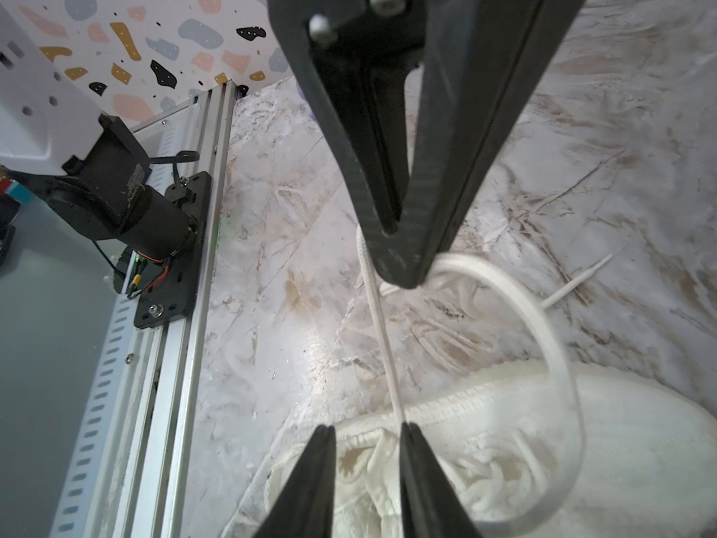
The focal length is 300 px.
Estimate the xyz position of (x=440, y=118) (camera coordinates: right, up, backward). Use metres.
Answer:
(0.017, 0.029, -0.061)

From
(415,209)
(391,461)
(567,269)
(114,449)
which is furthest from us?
(114,449)

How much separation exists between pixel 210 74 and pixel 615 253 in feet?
2.035

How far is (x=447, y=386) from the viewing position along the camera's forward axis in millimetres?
216

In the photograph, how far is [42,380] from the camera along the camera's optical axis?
0.355 metres

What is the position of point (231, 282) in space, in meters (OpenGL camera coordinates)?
(-0.135, -0.013, -0.328)

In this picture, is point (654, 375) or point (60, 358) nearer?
point (654, 375)

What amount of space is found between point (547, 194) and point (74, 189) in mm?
399

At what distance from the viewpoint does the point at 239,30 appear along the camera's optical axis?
0.480 m

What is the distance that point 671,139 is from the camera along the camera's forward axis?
238 millimetres

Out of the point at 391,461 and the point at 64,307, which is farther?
the point at 64,307

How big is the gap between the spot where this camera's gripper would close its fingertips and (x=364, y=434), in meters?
0.070

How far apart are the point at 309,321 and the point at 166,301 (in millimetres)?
173

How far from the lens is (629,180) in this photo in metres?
0.235

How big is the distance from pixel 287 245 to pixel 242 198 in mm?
110

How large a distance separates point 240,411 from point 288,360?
0.055 metres

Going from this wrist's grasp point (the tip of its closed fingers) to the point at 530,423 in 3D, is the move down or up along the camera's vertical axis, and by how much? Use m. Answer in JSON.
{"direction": "down", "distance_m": 0.027}

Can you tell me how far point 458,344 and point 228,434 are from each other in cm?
20.1

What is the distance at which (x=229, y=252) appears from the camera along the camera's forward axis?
349 mm

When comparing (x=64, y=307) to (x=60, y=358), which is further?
(x=64, y=307)

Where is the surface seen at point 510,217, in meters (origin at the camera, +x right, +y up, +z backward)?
(0.131, 0.041, -0.255)

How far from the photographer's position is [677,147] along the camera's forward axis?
0.234 meters

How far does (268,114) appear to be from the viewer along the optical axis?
0.450m

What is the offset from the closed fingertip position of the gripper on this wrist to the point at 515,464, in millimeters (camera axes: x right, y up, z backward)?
(75, -41, -53)

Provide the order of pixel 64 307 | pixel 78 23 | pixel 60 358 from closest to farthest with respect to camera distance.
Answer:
pixel 60 358, pixel 64 307, pixel 78 23

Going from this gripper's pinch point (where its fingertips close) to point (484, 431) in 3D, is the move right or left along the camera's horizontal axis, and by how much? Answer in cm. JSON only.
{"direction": "right", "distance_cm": 6.5}

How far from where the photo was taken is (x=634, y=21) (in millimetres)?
302
